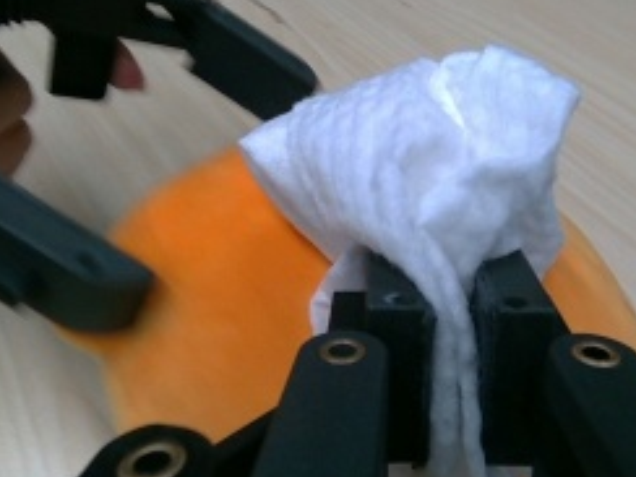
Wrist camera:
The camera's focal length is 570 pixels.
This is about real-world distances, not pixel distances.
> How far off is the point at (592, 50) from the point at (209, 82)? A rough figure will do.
263 millimetres
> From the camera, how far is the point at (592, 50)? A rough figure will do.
334 millimetres
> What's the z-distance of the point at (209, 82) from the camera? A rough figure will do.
185 millimetres
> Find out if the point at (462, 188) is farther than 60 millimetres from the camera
yes
